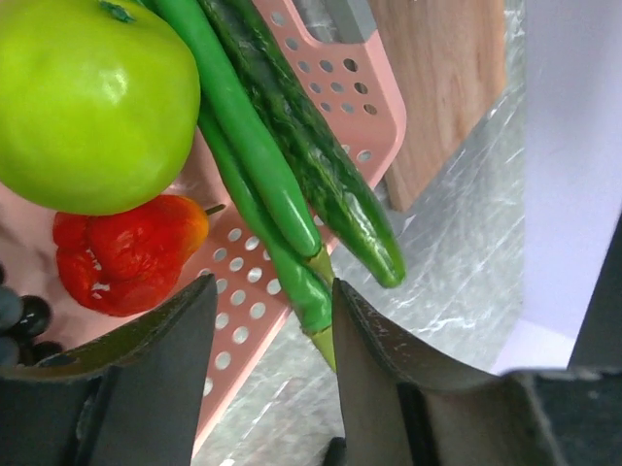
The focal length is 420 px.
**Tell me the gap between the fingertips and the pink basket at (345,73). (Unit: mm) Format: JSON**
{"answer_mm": 124}

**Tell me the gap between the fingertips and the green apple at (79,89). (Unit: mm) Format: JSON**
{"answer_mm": 88}

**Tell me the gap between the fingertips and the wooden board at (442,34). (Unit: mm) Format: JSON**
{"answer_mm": 318}

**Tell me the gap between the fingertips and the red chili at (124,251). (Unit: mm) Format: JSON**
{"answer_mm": 64}

